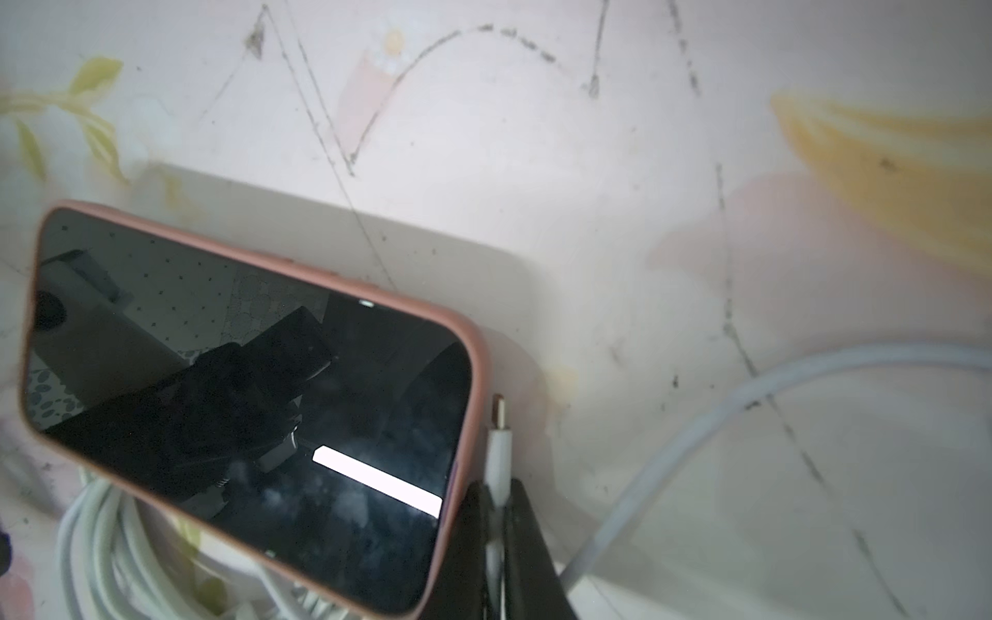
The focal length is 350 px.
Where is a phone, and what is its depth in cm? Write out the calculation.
Location: (274, 394)
Opposite edges: (198, 524), (285, 259)
Apparent span = √((285 − 198)² + (524 − 259)²) = 279 px
Physical span ≈ 7.0 cm
Distance from the camera = focal length × physical span / apparent span = 350 × 7.0 / 279 = 8.8 cm
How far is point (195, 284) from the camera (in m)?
0.095
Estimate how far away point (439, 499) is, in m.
0.078
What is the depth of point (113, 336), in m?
0.100
